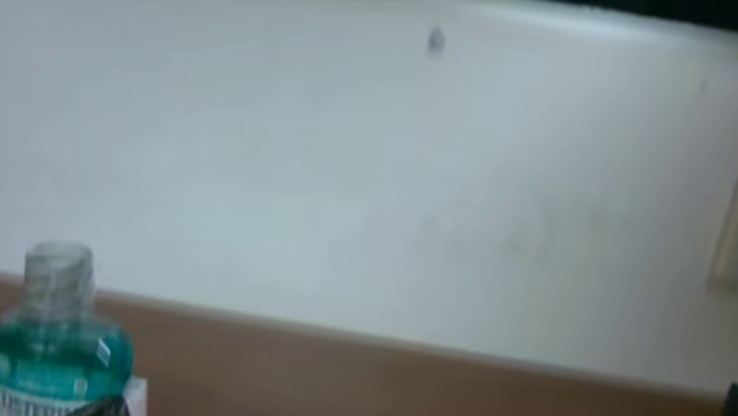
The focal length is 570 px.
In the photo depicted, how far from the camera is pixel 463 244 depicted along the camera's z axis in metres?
0.620

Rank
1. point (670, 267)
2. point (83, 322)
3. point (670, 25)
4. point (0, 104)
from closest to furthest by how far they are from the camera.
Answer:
point (83, 322) < point (670, 25) < point (670, 267) < point (0, 104)

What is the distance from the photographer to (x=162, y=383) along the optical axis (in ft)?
1.686

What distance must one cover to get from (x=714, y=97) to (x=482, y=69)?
0.237 m

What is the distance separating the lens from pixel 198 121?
62.1cm

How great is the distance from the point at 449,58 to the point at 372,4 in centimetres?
9.4

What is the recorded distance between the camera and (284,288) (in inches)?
25.76

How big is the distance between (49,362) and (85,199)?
386mm

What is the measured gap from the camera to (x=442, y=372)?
594 millimetres

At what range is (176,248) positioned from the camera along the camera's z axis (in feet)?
2.159

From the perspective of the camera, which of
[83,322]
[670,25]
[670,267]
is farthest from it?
[670,267]

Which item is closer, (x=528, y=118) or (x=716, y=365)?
(x=528, y=118)

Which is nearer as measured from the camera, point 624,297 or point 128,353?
point 128,353

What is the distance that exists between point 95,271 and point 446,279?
403mm

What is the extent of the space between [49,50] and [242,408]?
1.398 ft

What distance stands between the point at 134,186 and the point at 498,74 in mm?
413

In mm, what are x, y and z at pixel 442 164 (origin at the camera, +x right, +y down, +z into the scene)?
(79, -46, 602)

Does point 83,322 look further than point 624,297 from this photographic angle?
No

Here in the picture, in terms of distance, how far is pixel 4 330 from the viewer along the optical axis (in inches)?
12.36

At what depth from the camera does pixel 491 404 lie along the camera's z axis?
1.801 ft

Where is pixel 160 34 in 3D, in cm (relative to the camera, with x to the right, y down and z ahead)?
(-21.4, -17.9, 60.5)

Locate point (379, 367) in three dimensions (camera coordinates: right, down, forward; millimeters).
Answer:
(12, 166, 590)

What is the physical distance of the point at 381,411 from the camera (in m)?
0.513
